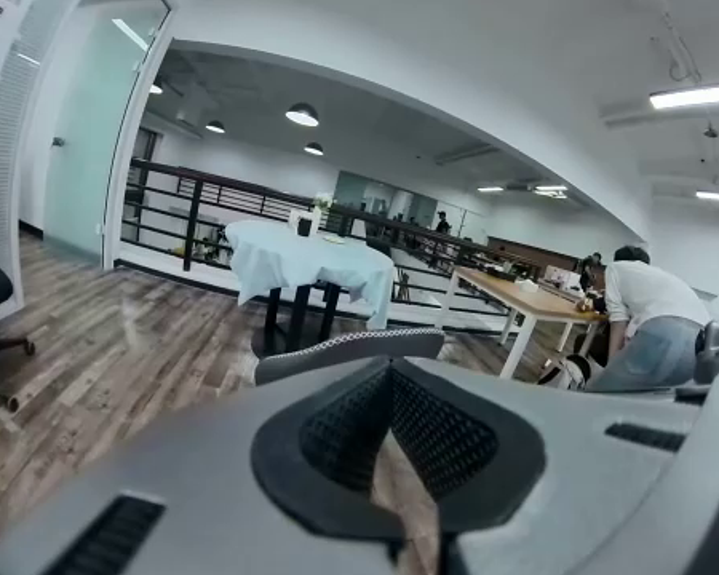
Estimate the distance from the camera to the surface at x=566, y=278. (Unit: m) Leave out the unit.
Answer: 2.63
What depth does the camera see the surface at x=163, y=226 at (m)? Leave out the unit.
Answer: 2.78
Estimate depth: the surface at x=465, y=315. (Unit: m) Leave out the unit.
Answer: 2.85
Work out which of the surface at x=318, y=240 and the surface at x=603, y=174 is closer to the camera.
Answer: surface at x=318, y=240
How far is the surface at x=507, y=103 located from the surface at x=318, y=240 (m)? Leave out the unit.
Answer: 2.52
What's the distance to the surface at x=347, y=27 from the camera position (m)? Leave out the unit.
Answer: 1.39
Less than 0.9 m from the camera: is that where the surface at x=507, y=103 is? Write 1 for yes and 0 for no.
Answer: 0
